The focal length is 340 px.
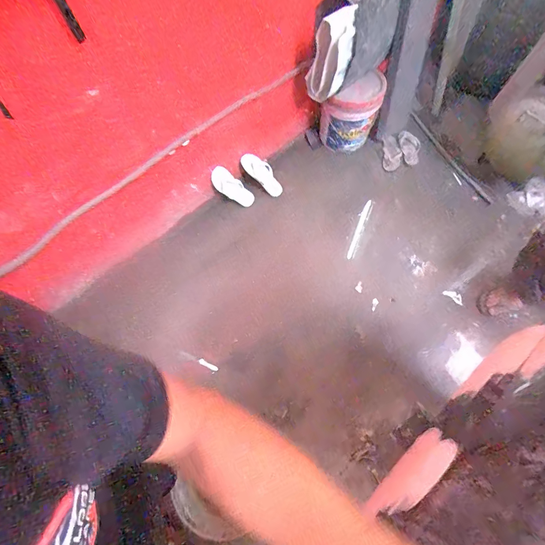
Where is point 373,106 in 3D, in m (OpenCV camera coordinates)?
(0.511, -0.843, 1.742)

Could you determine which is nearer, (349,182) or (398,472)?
(398,472)

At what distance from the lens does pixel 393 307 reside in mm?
1529

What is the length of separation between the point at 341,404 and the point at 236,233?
1.08m

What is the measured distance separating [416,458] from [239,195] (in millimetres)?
1307

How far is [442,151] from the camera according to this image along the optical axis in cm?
182.6

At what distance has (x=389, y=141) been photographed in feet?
6.17

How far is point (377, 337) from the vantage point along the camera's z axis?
4.774ft

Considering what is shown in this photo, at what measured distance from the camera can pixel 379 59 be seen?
1.61m

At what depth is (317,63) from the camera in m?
1.43

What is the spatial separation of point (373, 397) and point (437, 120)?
1510 millimetres

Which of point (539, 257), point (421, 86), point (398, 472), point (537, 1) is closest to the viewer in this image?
point (398, 472)

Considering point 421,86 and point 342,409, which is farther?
point 421,86

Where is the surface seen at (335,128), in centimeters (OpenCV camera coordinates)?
(32.7, -74.1, 177.4)

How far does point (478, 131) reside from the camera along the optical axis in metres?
1.79

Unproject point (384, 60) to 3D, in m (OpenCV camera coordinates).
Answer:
(0.531, -1.008, 1.632)

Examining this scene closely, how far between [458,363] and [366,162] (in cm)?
117.6

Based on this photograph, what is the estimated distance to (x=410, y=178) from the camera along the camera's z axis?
1896mm

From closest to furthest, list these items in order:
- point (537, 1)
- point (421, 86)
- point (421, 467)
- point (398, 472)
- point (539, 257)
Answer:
point (421, 467)
point (398, 472)
point (539, 257)
point (537, 1)
point (421, 86)

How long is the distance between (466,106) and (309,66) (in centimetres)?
92.3

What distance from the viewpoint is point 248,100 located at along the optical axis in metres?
1.45

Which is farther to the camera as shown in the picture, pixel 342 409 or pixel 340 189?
pixel 340 189

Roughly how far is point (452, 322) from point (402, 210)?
783 millimetres
